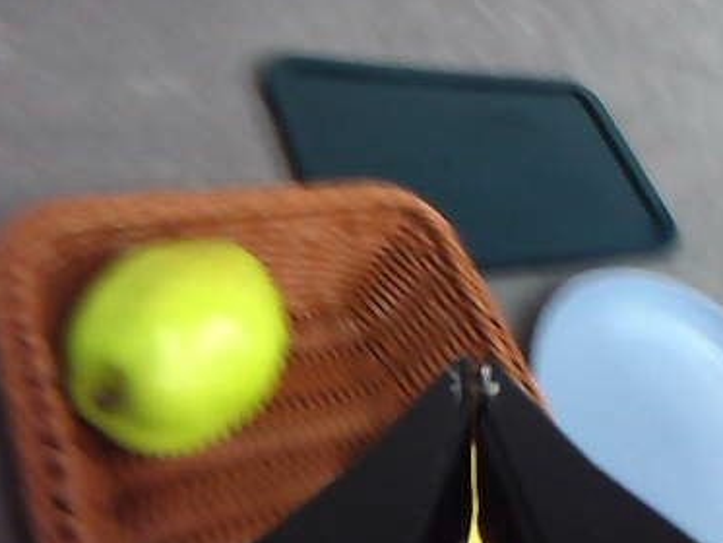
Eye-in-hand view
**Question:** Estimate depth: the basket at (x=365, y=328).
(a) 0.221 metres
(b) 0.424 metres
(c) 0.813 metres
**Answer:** (b) 0.424 metres

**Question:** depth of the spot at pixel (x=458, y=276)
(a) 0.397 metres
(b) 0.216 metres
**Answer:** (a) 0.397 metres

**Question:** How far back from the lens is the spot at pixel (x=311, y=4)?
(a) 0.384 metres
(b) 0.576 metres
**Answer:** (b) 0.576 metres

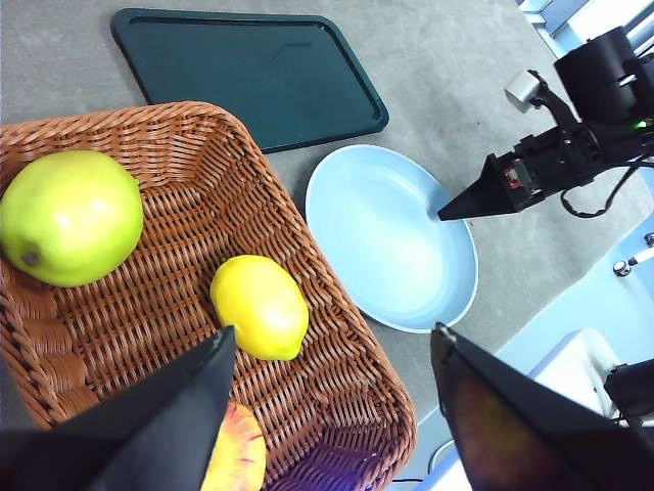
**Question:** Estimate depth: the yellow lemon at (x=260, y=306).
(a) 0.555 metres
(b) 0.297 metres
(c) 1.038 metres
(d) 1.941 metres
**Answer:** (b) 0.297 metres

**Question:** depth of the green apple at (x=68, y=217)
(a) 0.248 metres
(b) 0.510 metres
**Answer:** (a) 0.248 metres

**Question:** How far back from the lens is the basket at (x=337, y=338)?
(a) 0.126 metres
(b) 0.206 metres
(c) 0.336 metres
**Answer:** (c) 0.336 metres

